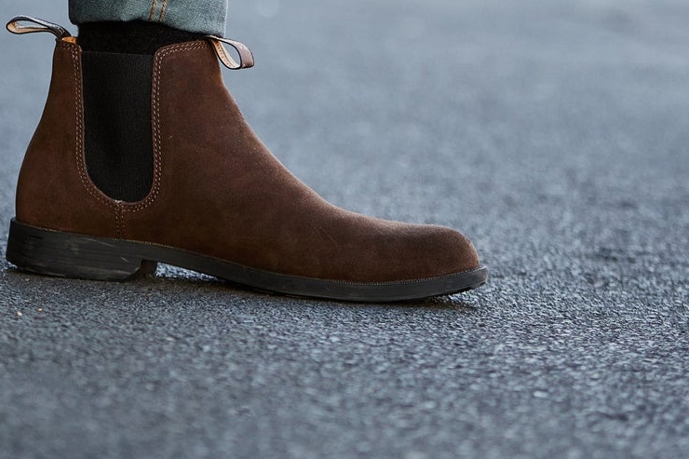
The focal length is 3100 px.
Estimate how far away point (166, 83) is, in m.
1.98
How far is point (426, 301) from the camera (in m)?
1.98
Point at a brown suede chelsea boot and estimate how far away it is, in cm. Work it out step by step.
Position in the image: (197, 189)
Edge pixels: (40, 128), (479, 286)
Size in pixels = √((479 - 40)² + (286 - 128)²) = 467 px
Real size ≈ 29.7 cm
Distance = focal length · real size / size in pixels = 3100 · 29.7 / 467 = 197.2 cm
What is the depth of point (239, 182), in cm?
196.0
